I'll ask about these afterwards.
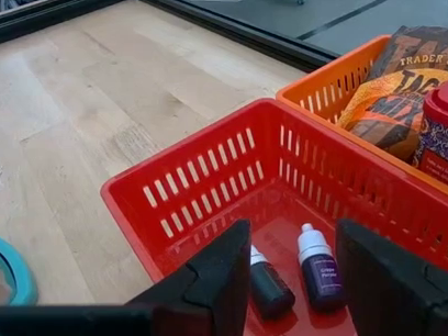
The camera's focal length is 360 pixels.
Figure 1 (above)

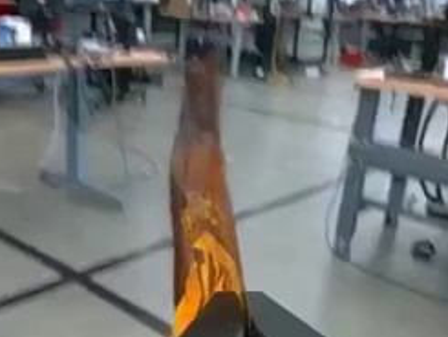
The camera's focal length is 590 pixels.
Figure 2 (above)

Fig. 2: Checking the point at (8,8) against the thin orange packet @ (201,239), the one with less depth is the thin orange packet @ (201,239).
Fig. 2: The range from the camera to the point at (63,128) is 119.3 in.
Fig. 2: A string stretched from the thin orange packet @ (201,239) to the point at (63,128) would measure 119.8 in.
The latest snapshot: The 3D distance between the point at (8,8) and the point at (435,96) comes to 148.3 in.
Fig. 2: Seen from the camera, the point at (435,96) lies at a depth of 90.1 in.
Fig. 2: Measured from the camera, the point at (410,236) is 118.9 in away.
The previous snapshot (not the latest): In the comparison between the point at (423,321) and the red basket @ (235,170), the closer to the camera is the point at (423,321).
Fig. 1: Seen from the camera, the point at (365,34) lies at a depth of 86.7 in.
